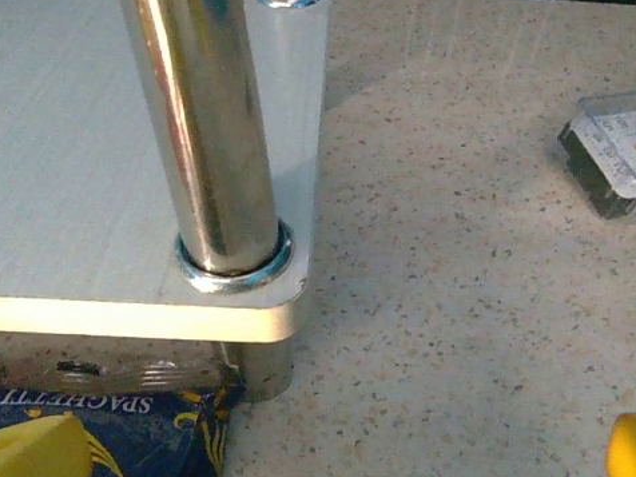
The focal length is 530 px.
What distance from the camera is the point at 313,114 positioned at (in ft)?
0.594

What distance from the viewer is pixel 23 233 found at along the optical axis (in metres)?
0.141

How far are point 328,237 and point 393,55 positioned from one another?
0.549ft

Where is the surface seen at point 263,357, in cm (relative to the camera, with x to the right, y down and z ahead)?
(-1.6, 3.6, 16.0)

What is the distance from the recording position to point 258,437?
16.9cm

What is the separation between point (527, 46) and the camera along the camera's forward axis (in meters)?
0.355

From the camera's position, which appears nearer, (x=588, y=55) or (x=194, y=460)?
(x=194, y=460)

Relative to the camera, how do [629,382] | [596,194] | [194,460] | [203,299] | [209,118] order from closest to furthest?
[209,118] → [203,299] → [194,460] → [629,382] → [596,194]

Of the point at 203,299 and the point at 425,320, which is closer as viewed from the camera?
the point at 203,299

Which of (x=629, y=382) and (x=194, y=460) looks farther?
(x=629, y=382)

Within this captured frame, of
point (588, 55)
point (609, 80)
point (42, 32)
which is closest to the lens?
point (42, 32)

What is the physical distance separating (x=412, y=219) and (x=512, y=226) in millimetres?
46

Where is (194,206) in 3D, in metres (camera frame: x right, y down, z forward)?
(-0.027, -0.007, 0.117)

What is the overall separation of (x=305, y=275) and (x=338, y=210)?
109 millimetres

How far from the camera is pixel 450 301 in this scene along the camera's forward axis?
0.207 metres

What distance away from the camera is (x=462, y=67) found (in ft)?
1.090

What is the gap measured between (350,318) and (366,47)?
21.5cm

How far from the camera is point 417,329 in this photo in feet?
0.648

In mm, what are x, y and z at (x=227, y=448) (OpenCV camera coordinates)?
(-29, 67, 166)

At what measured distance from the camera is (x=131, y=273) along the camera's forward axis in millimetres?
133

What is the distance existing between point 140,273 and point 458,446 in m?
0.113

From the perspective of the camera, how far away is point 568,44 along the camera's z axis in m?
0.358

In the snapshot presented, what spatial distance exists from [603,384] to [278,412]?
0.117 m
